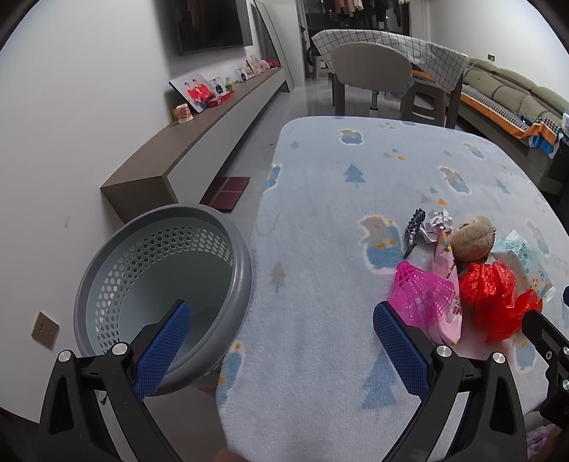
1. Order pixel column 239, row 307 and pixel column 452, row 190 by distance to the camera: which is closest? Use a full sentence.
Weighing pixel column 239, row 307 against pixel column 452, row 190 for camera distance, the nearer is pixel column 239, row 307.
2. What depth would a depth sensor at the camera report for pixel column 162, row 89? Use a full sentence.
From where the picture was taken, pixel column 162, row 89 is about 842mm away.
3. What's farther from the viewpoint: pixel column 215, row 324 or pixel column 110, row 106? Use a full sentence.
Between pixel column 110, row 106 and pixel column 215, row 324, the one that lies farther from the camera is pixel column 110, row 106.
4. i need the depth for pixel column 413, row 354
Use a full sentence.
Seen from the camera, pixel column 413, row 354 lies at a depth of 64mm.
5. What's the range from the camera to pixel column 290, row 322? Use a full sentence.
The image puts pixel column 290, row 322 at a depth of 198mm.
